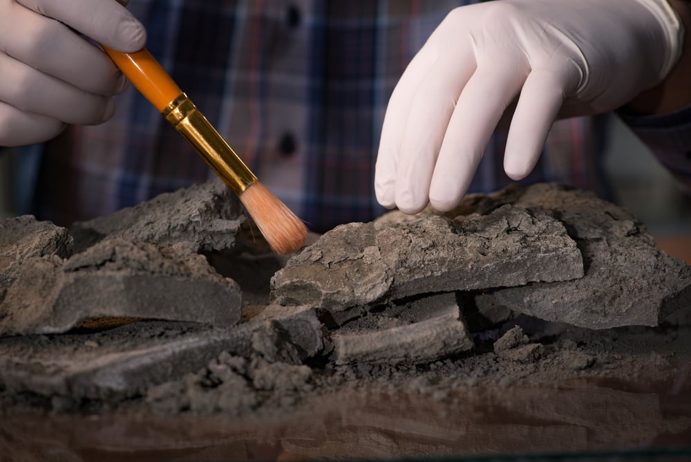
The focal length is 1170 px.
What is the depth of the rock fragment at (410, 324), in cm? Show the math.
Edges: (331, 355), (465, 322)
True size ≈ 5.3 cm
Apparent size = √((465 − 331)² + (355 − 322)²) = 138 px
Distance = focal length × true size ÷ apparent size = 1170 × 5.3 ÷ 138 = 44.9 cm
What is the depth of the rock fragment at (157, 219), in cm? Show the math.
Edges: (73, 252), (238, 200)
True size ≈ 7.4 cm
Apparent size = √((238 − 73)² + (252 − 200)²) = 173 px
Distance = focal length × true size ÷ apparent size = 1170 × 7.4 ÷ 173 = 50.0 cm
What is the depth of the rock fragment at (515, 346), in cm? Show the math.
Edges: (505, 332), (538, 359)
True size ≈ 1.7 cm
Apparent size = √((538 − 505)² + (359 − 332)²) = 43 px
Distance = focal length × true size ÷ apparent size = 1170 × 1.7 ÷ 43 = 46.3 cm
